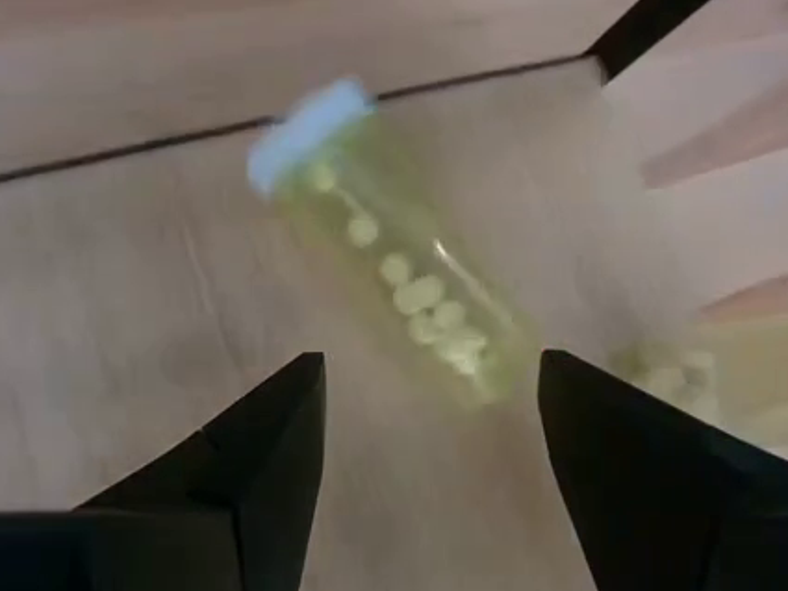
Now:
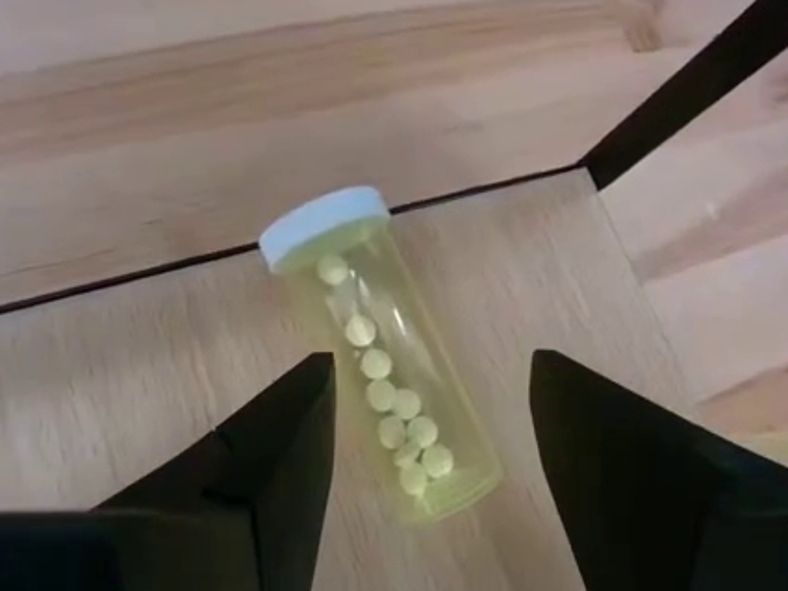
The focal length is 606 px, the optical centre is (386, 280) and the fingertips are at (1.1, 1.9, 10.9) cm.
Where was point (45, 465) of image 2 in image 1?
[29, 351]
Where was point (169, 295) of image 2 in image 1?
[156, 176]
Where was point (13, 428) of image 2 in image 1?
out of view
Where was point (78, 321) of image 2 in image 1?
[59, 200]
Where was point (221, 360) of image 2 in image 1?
[214, 248]
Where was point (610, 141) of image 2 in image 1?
[616, 31]
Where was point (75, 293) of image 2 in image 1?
[55, 168]
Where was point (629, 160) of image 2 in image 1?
[633, 52]
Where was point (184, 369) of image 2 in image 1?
[175, 255]
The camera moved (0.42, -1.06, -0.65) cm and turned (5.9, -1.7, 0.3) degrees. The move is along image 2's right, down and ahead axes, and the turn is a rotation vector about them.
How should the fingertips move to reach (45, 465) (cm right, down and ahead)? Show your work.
In image 1: (29, 351)
Lens distortion: small
Corrected for the turn = (29, 351) rotated by (-5.9, 1.7, -0.3) degrees = (47, 415)
Disparity in y = 415 - 465 = -50 px
Pixels from centre = 415 - 280 = 135 px
Depth = (focal length * move down - pixels from centre * move ahead) / disparity = (606 * (-1.06) - 135 * (-0.65)) / (-50) = (-642.36 - (-87.75)) / (-50) = -554.61 / (-50) = 11.1 cm
Right of the camera = (x - centre x) * depth / focal length = (45 - 386) * 11.1 / 606 = -6.2 cm
Down from the camera = (y - centre y) * depth / focal length = (465 - 280) * 11.1 / 606 = 3.4 cm
Offset = (right, down, depth) - fingertips = (-6.2, 3.4, 11.1) - (1.1, 1.9, 10.9) = (-7.3, 1.5, 0.2) cm
Is that point where the fingertips would close? no
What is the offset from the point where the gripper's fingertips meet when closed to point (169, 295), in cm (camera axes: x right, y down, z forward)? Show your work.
In image 1: (156, 176)
Lens distortion: small
Corrected for the turn = (156, 176) rotated by (-5.9, 1.7, -0.3) degrees = (179, 241)
Disparity in y = 241 - 295 = -54 px
Pixels from centre = 241 - 280 = -39 px
Depth = (focal length * move down - pixels from centre * move ahead) / disparity = (606 * (-1.06) - (-39) * (-0.65)) / (-54) = (-642.36 - 25.35) / (-54) = -667.71 / (-54) = 12.4 cm
Right of the camera = (x - centre x) * depth / focal length = (169 - 386) * 12.4 / 606 = -4.4 cm
Down from the camera = (y - centre y) * depth / focal length = (295 - 280) * 12.4 / 606 = 0.3 cm
Offset = (right, down, depth) - fingertips = (-4.4, 0.3, 12.4) - (1.1, 1.9, 10.9) = (-5.5, -1.6, 1.5) cm
Is that point where the fingertips would close? no
